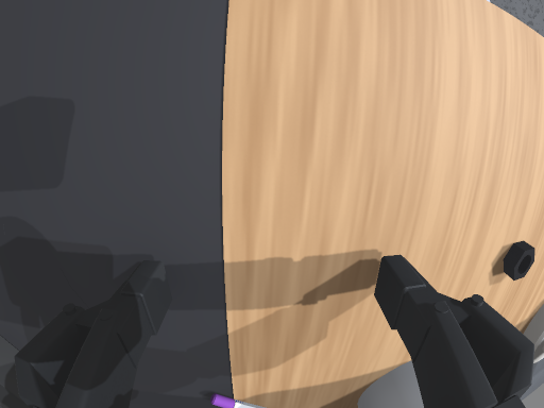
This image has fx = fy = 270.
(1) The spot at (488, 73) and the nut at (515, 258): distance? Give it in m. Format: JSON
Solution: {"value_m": 0.097}
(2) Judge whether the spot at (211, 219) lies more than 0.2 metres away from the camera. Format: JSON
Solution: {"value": false}
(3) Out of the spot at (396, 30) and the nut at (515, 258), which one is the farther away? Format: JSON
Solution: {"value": "nut at (515, 258)"}
